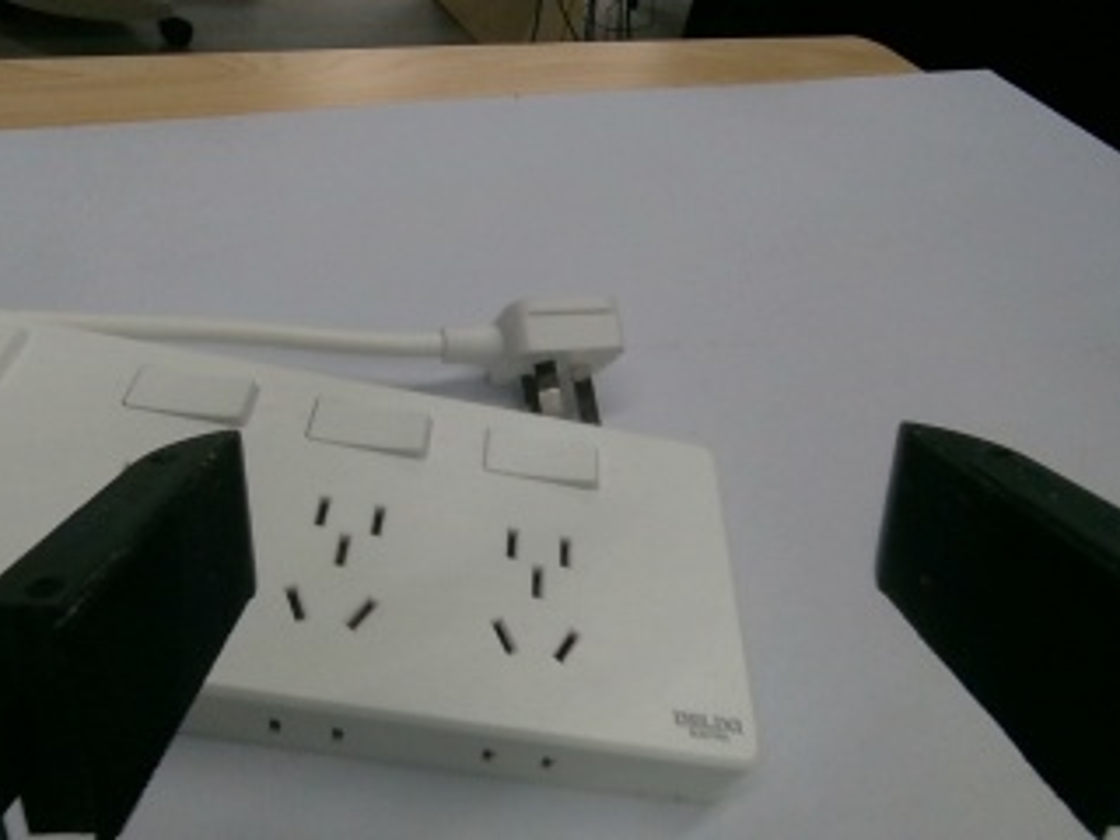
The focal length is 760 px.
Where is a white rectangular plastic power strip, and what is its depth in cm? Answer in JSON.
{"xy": [488, 628], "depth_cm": 16.1}
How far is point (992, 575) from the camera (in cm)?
8.0
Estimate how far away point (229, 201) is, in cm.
27.7
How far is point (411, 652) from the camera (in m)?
0.154
